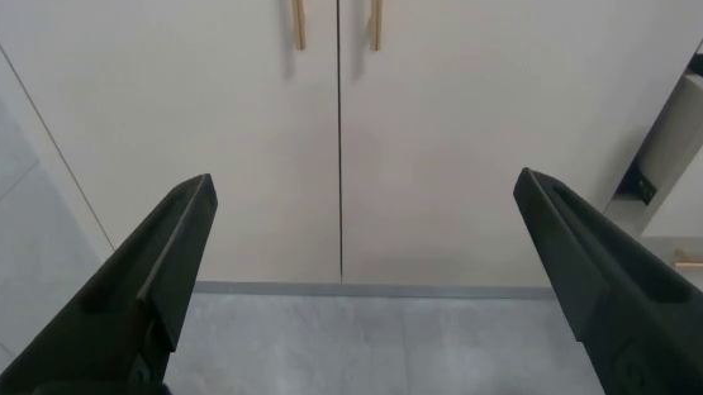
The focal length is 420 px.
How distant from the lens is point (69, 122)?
51.3 centimetres

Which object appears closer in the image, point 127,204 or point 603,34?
point 603,34

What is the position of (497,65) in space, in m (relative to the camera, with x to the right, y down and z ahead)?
(0.169, -0.155, 0.485)

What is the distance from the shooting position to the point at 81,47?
0.453m

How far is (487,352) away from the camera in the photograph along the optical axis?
30.15 inches

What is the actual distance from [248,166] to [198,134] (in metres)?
0.080

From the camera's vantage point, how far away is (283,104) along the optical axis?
1.673 ft

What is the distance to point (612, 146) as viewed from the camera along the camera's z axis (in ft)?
1.848

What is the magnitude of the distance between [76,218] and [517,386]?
79.2 centimetres

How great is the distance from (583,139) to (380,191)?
0.282m

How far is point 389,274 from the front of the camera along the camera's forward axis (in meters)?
0.733

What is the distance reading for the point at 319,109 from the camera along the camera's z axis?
20.30 inches

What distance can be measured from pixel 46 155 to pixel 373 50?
0.468 metres

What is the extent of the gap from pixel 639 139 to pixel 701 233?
155 millimetres

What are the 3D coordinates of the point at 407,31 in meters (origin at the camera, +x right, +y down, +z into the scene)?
(0.061, -0.184, 0.455)

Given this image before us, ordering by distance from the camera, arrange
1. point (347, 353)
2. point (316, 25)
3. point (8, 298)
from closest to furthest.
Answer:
point (316, 25) → point (8, 298) → point (347, 353)

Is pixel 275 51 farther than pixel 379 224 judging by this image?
No

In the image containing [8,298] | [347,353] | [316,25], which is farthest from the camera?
[347,353]

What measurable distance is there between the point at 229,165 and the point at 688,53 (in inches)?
22.80

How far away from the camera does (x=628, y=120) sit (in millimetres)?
538

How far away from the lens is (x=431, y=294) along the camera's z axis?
841 mm

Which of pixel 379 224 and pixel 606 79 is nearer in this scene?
pixel 606 79

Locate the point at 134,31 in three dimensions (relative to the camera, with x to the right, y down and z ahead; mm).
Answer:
(-242, -186, 444)
